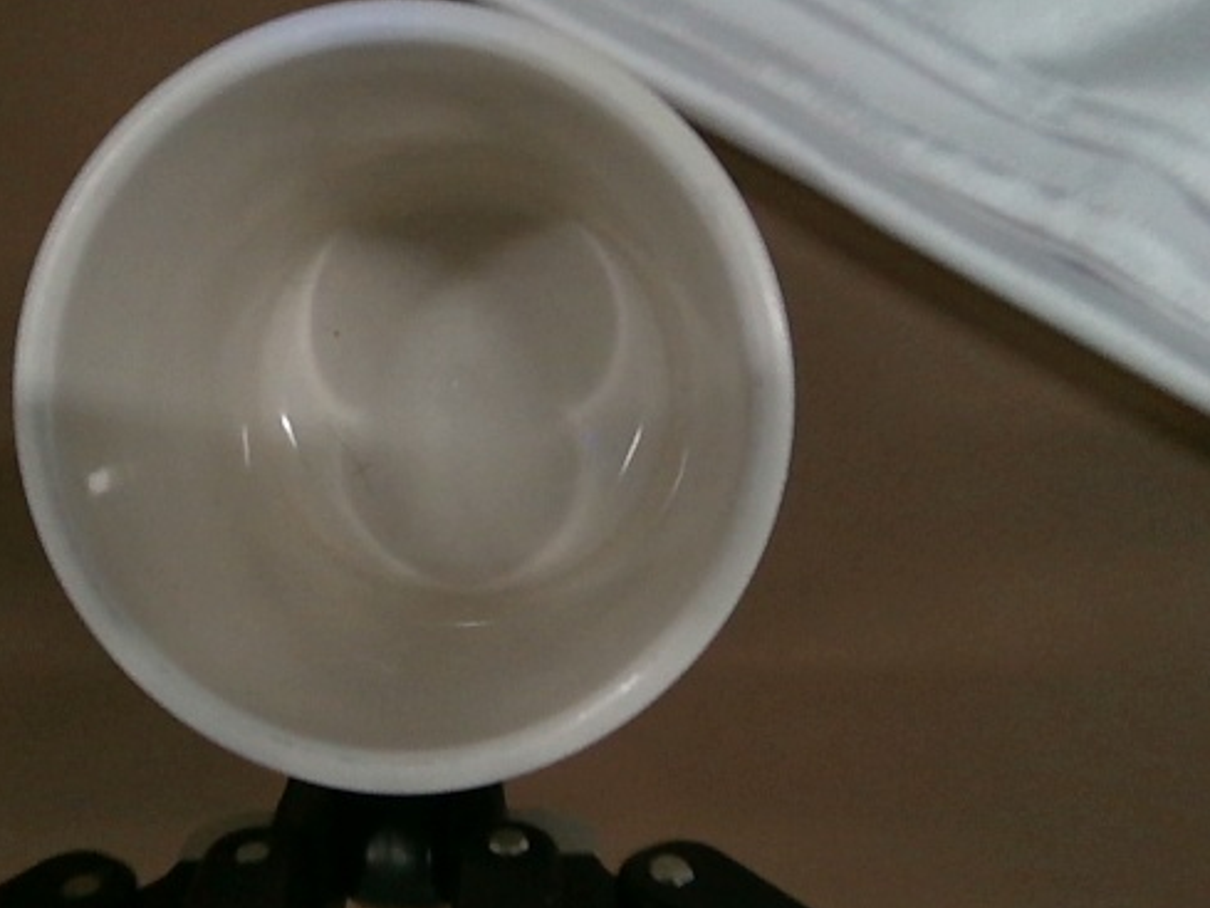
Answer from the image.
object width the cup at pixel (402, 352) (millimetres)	94
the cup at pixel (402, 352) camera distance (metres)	0.19
